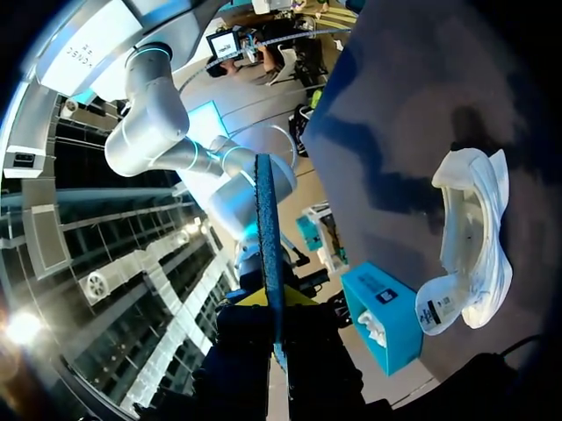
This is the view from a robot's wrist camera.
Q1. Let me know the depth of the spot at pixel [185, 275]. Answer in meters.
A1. 4.836

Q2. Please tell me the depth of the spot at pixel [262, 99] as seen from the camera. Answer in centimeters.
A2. 178.8

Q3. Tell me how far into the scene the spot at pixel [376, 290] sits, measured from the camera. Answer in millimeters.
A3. 497

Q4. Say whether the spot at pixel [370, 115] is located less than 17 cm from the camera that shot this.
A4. no

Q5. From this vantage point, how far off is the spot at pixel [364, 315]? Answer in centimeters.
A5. 62.7

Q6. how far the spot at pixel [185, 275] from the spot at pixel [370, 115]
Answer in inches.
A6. 227.4

